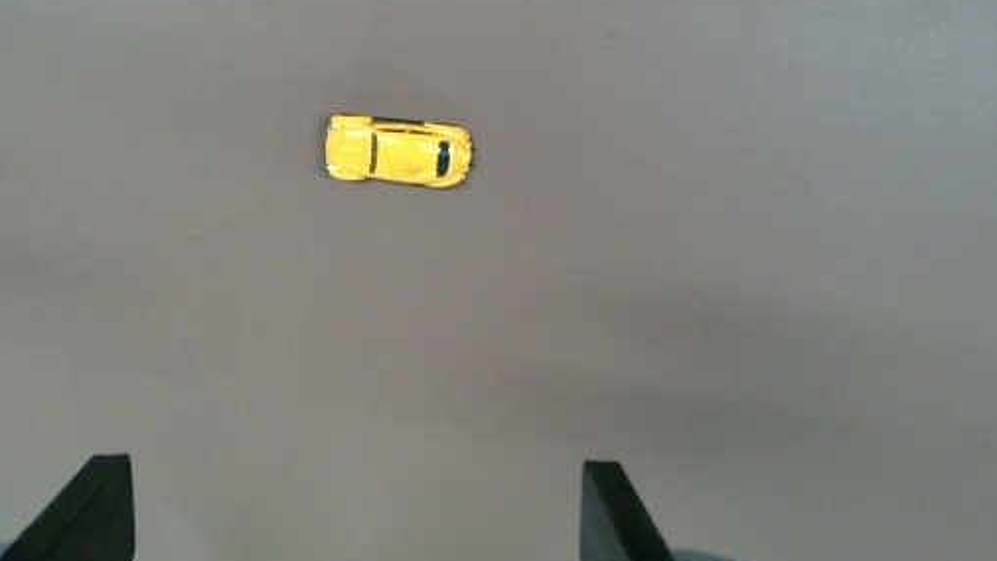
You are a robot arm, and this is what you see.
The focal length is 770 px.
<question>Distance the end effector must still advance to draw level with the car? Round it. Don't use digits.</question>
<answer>Sixteen inches.</answer>
